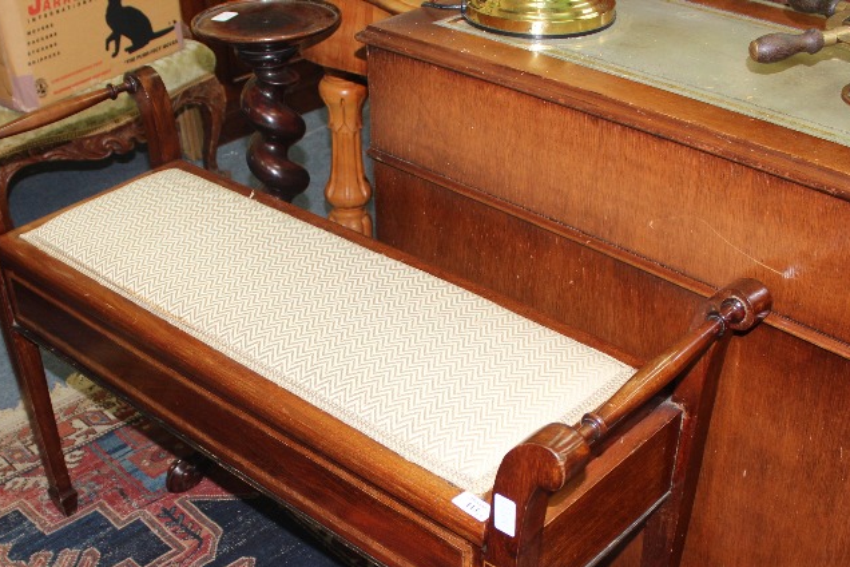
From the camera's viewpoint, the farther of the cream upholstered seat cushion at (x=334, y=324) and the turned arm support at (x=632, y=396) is the cream upholstered seat cushion.
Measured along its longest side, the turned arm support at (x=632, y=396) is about 0.4 metres.
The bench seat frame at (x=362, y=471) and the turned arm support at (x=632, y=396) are 0.4 metres apart.
